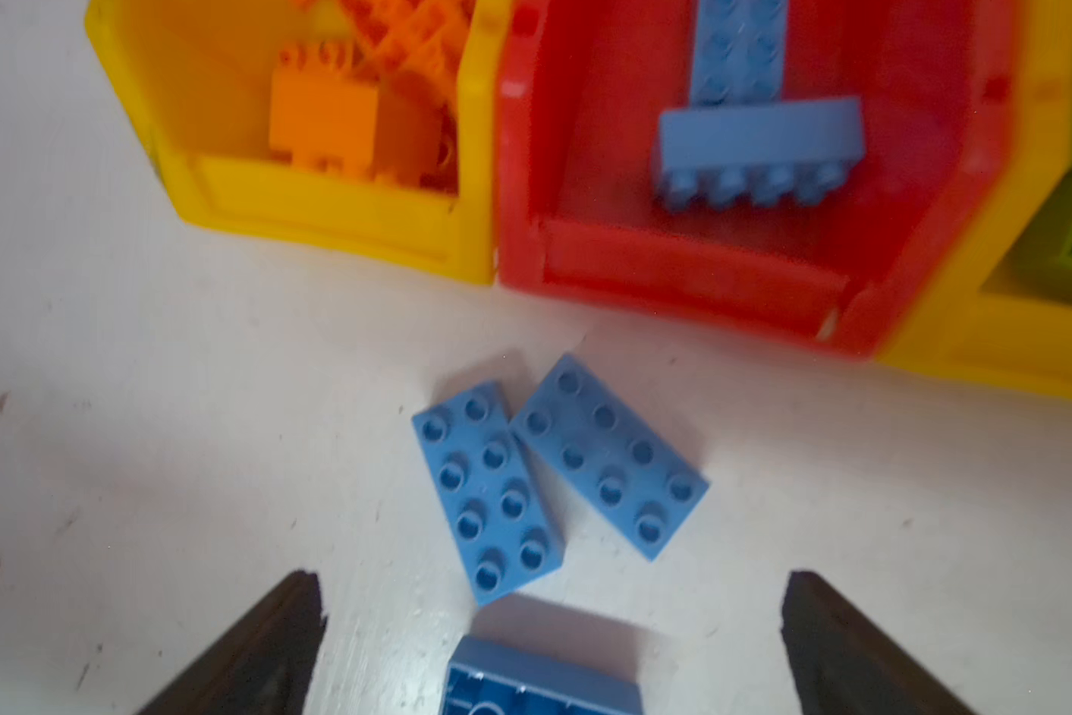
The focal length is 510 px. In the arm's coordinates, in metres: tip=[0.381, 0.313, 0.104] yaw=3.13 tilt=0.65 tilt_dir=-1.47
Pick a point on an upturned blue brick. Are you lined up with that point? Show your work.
Upturned blue brick: at (540, 707)
Spot straight below the gripper: (578, 505)
Offset right in the picture ~ -0.012 m
Offset up in the picture ~ -0.059 m
Picture right, in the arm's axes = (cos(yaw), sin(yaw)) = (cos(3.13), sin(3.13)) = (-1.000, 0.012)
Picture up, in the arm's axes = (-sin(yaw), cos(yaw)) = (-0.012, -1.000)
Move = offset right * picture right + offset up * picture up = -0.012 * (-1.000, 0.012) + (-0.059) * (-0.012, -1.000) = (0.013, 0.059) m
New position = tip + move = (0.381, 0.313) + (0.013, 0.059) = (0.394, 0.372) m
Length of the move = sqrt(0.013**2 + 0.059**2) = 0.060 m
Lined up (within 0.02 m)? 0.060 >= 0.02, so no
